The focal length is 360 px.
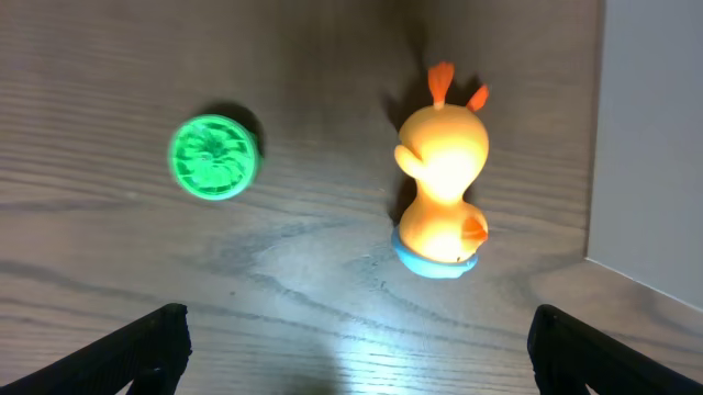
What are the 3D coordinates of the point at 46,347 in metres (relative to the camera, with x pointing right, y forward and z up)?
(-0.222, 0.254, -0.107)

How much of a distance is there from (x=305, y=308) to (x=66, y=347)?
0.17 meters

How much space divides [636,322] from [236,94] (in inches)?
13.18

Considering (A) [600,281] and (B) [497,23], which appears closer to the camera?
(B) [497,23]

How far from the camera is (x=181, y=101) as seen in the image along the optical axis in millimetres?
235

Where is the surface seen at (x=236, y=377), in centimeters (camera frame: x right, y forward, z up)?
(-8.7, 26.2, -13.3)

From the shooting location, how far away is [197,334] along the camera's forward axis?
25.7cm

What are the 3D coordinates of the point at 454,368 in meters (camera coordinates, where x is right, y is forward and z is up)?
(0.075, 0.267, -0.128)

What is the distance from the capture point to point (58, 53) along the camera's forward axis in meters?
0.23

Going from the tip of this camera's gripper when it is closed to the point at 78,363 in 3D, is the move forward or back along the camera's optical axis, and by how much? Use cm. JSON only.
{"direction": "back", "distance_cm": 3.3}

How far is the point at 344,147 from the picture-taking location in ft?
0.80

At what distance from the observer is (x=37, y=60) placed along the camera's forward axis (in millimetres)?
228

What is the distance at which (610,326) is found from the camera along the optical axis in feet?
0.87

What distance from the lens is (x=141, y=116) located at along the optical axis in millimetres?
235

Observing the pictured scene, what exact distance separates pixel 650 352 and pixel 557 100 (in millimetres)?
207

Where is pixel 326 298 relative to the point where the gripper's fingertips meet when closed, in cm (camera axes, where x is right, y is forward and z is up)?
(-1.9, 16.1, -3.9)

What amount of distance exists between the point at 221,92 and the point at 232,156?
0.05m

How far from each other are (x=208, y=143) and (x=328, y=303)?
0.14 meters

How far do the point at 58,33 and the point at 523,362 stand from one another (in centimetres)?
39.5

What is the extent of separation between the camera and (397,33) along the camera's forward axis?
233mm

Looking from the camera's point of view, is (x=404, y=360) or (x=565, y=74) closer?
(x=565, y=74)

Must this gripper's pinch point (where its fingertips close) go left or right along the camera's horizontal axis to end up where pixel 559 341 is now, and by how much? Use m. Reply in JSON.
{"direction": "right", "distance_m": 0.048}

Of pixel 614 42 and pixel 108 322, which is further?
pixel 108 322

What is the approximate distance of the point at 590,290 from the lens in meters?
0.26

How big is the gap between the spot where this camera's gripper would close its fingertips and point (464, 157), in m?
0.13
